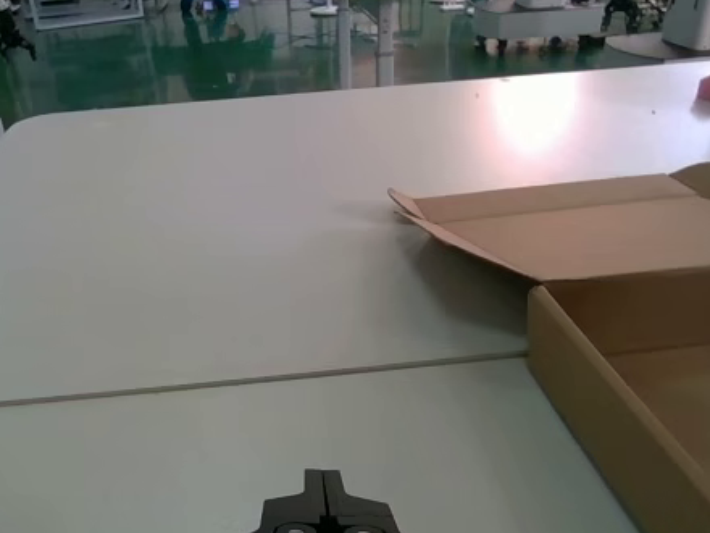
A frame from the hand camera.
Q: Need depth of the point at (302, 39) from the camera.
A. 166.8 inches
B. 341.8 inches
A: A
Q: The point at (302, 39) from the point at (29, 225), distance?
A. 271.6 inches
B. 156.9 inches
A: B
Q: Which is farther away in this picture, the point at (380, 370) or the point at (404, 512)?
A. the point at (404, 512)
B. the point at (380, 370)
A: B
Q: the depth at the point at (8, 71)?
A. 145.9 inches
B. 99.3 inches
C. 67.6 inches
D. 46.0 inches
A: A
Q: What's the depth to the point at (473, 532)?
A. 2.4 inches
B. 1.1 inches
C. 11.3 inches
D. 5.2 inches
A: C
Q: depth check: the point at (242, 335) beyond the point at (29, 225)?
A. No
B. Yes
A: A
